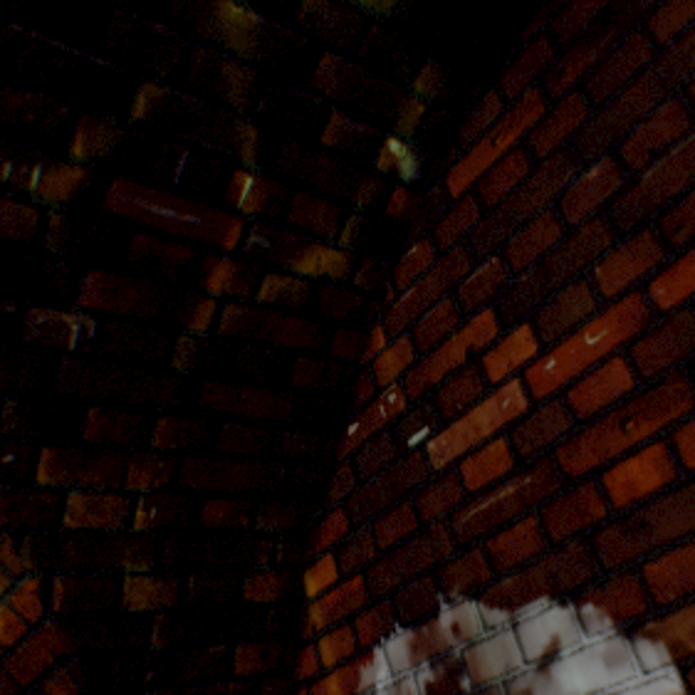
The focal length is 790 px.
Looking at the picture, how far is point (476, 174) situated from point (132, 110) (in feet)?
2.47

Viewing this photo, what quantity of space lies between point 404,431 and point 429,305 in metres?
0.31

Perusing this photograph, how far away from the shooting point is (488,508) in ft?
5.37

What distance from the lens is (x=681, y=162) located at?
143 centimetres

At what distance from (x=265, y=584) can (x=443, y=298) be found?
0.86 meters

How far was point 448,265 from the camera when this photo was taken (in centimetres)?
185

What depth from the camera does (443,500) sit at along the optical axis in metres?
1.74

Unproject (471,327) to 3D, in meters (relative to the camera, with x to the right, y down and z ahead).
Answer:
(0.28, -0.04, 1.76)

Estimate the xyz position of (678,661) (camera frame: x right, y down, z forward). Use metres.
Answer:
(0.56, 0.53, 1.26)

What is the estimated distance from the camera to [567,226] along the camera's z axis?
1.60m

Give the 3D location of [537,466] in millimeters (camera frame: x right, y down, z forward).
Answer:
(390, 243, 1557)

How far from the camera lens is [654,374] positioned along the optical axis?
1.39m

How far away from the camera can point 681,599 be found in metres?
1.28

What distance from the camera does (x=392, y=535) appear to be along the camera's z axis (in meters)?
1.85

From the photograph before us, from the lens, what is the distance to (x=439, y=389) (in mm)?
1809

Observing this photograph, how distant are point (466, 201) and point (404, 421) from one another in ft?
1.75
